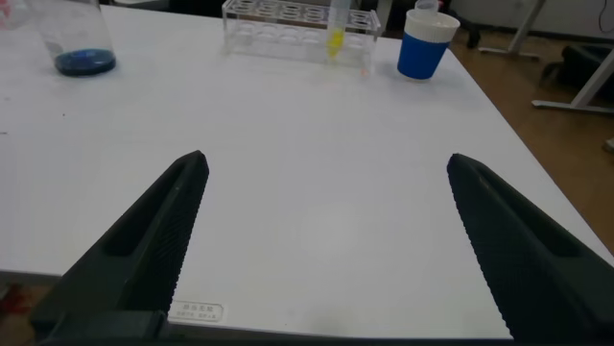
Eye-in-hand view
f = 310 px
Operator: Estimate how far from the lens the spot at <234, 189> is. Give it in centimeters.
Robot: It's 29.4 centimeters away.
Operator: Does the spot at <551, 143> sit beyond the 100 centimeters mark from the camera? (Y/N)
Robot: Y
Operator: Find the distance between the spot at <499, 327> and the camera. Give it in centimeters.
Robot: Close to 22.1 centimeters.
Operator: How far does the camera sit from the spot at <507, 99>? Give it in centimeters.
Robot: Estimated at 210.0 centimeters.
